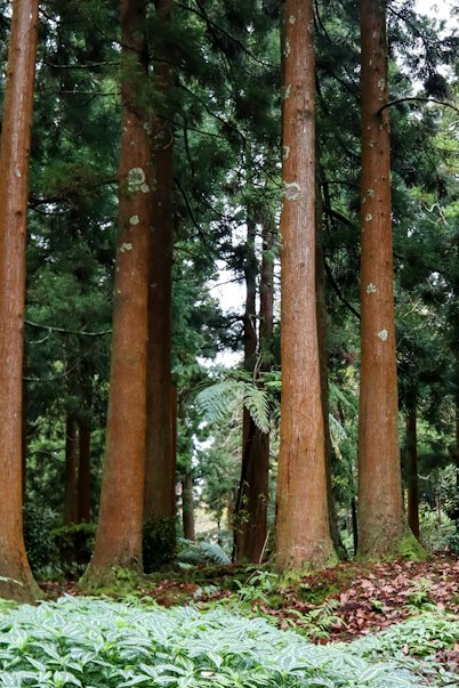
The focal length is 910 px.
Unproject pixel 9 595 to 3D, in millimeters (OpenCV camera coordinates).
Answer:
(-2219, 2553, 9046)

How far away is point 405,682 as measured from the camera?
448 cm

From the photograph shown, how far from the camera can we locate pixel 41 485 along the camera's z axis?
2993 cm

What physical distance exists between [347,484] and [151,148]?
16.5 metres

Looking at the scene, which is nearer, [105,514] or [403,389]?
[105,514]

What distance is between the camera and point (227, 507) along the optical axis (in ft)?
113

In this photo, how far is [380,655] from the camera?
6.54 meters

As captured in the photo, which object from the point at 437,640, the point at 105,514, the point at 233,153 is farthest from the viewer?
the point at 233,153

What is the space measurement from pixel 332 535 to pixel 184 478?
15.9 meters

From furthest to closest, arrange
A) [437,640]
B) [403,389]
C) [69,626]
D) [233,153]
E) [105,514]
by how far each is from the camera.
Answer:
1. [403,389]
2. [233,153]
3. [105,514]
4. [437,640]
5. [69,626]

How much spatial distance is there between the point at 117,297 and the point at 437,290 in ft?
27.9

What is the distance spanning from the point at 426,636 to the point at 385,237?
6516 millimetres

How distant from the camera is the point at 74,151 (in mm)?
16179

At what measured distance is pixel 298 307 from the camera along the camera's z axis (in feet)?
37.1

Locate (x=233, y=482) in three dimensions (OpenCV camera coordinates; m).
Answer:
(0.15, 4.80, 30.90)

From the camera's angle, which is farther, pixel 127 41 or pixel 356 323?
pixel 356 323

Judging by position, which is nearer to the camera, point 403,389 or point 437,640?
point 437,640

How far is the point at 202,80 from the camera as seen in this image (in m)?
14.7

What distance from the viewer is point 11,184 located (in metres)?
10.6

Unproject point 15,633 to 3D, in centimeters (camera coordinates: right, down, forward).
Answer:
(-116, 157, 480)

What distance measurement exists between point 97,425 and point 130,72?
1230cm

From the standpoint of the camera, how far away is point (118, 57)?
13350 millimetres

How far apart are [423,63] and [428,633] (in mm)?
11284
